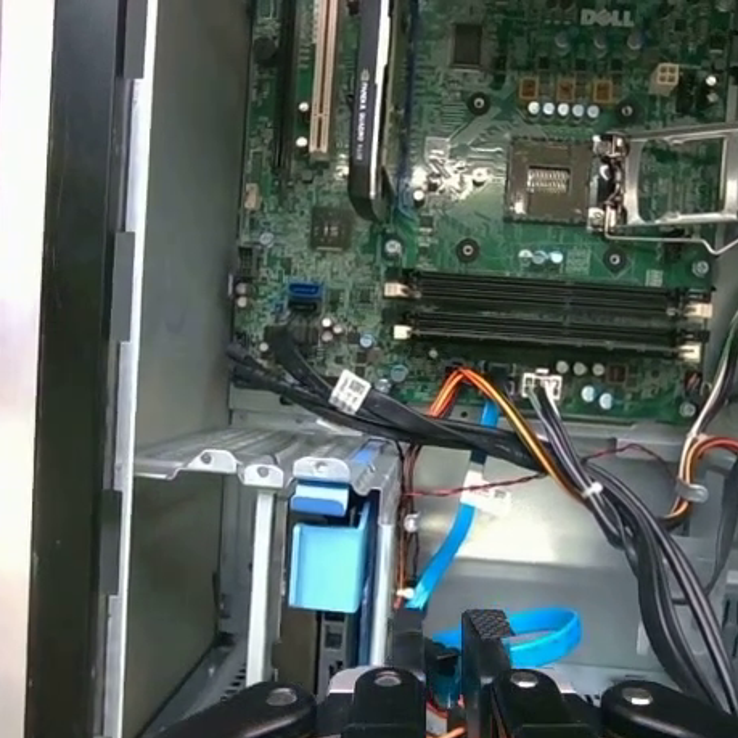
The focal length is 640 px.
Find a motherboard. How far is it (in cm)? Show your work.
Pixel: (479, 177)
Endpoints: (244, 180), (731, 215)
Span in pixels = sqrt((731 - 244)^2 + (215 - 180)^2) = 488 px
True span ≈ 24.0 cm
Distance from the camera = focal length * true span / span in pixels = 640 * 24.0 / 488 = 31.5 cm
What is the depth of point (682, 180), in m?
0.319
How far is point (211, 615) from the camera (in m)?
0.340
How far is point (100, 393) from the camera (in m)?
0.183
